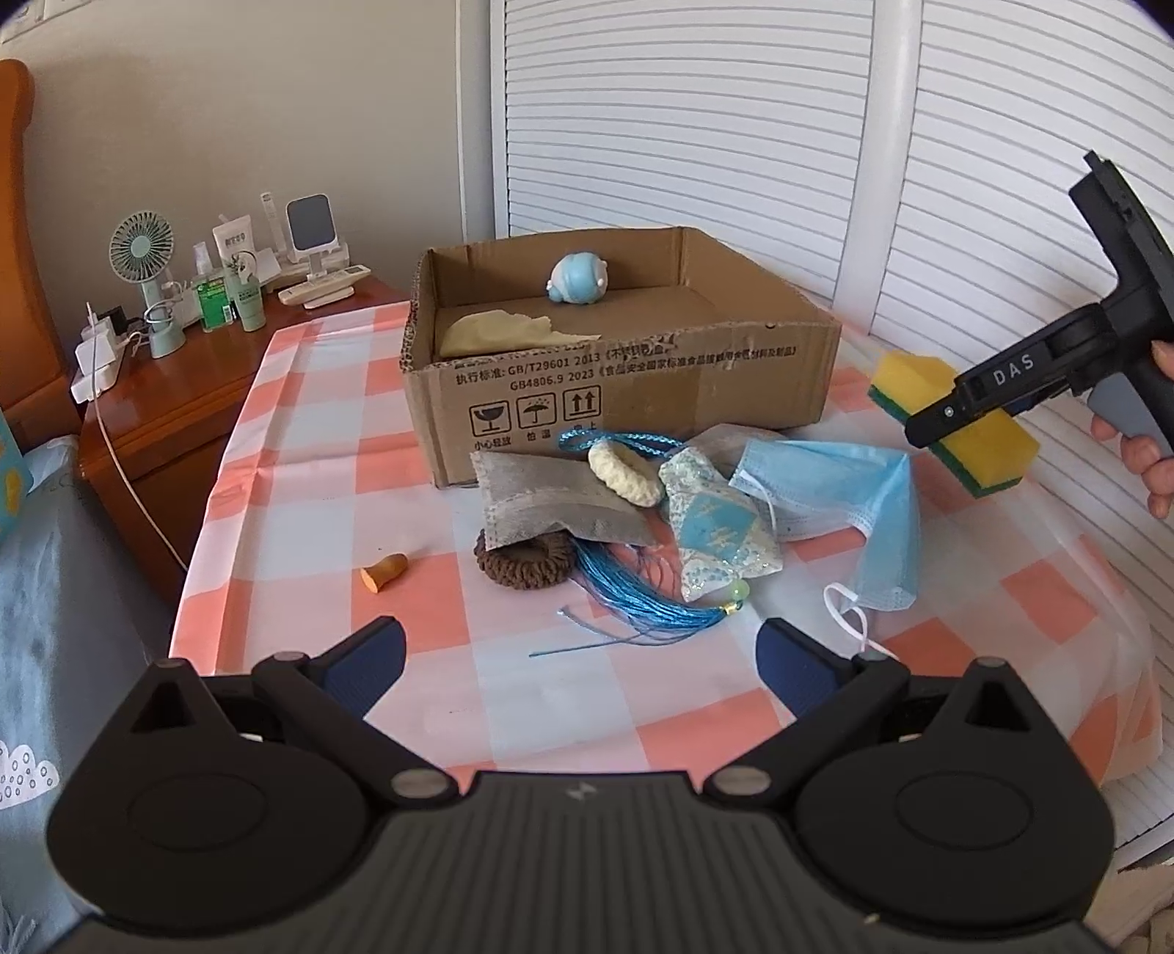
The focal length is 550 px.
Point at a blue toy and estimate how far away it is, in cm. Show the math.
Position in the image: (580, 273)
Edges: (550, 278), (607, 278)
Size in pixels = 607 - 550 = 57 px
Real size ≈ 4.8 cm
Depth = focal length · real size / size in pixels = 550 · 4.8 / 57 = 46.3 cm
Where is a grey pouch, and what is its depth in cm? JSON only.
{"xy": [532, 494], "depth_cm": 25.4}
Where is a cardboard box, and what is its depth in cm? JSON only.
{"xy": [706, 339], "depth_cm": 27.0}
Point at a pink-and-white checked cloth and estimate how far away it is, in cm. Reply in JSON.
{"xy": [323, 488], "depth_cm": 29.4}
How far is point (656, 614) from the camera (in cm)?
23.1
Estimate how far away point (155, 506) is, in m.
0.499
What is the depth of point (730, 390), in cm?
29.5
